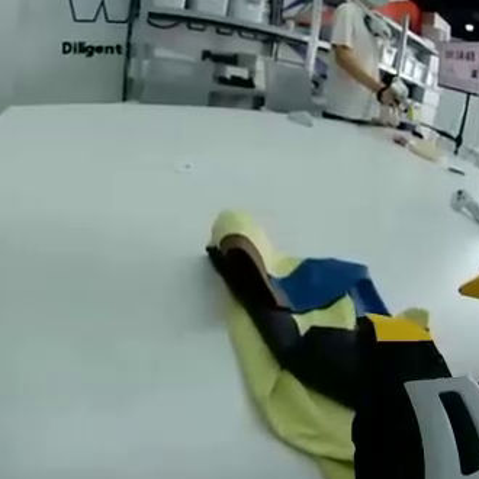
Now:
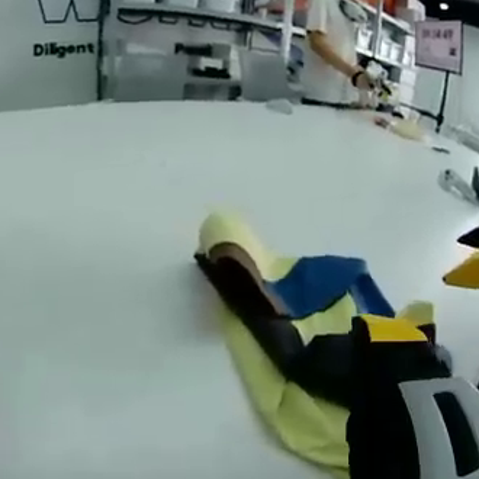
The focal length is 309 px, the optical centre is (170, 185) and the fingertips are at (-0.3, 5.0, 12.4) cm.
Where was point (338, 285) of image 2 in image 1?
[339, 286]
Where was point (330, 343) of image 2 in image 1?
[328, 336]
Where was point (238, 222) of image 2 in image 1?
[250, 220]
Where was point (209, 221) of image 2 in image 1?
[222, 216]
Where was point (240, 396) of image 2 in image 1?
[237, 385]
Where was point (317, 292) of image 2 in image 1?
[318, 291]
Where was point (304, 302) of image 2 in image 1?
[305, 299]
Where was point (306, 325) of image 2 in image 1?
[306, 319]
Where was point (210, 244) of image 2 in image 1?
[222, 236]
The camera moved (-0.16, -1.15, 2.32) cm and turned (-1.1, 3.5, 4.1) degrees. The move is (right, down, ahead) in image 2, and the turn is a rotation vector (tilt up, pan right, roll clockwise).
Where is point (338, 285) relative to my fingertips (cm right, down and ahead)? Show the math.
Same point in image 1: (339, 286)
Lens distortion: large, but it mostly cancels out here
Without the rotation = (339, 286) rotated by (1.1, -3.5, -4.1) degrees = (321, 265)
Parallax in y = 265 - 285 = -20 px
Pixels from centre = 265 - 185 = 80 px
Depth = (focal length * move down - pixels from centre * move ahead) / parallax = (309 * (-1.15) - 80 * 2.32) / (-20) = (-355.35 - 185.6) / (-20) = -540.95 / (-20) = 27.0 cm
Right of the camera: about 17.2 cm
Down from the camera: about 10.3 cm
From the fingertips = (right, down, depth) - fingertips = (17.2, 10.3, 27.0) - (-0.3, 5.0, 12.4) = (17.5, 5.3, 14.6) cm
If I closed now, would that point be between the fingertips? no
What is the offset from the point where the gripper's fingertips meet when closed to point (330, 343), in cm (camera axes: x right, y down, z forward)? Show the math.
Same point in image 1: (328, 336)
Lens distortion: too large to triangulate
Estimated depth: about 18.5 cm
Right of the camera: about 11.9 cm
Down from the camera: about 11.8 cm
From the fingertips = (right, down, depth) - fingertips = (11.9, 11.8, 18.5) - (-0.3, 5.0, 12.4) = (12.2, 6.8, 6.1) cm
If I closed now, would that point be between the fingertips? no
